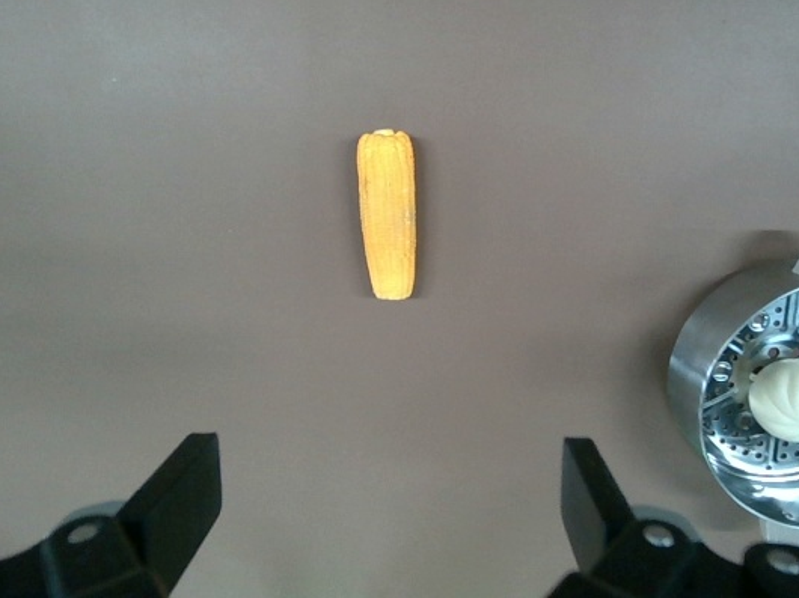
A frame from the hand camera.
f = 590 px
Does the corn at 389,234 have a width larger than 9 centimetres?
No.
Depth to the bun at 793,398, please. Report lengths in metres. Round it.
0.54 metres.
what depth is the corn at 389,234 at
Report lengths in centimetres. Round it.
53 centimetres.
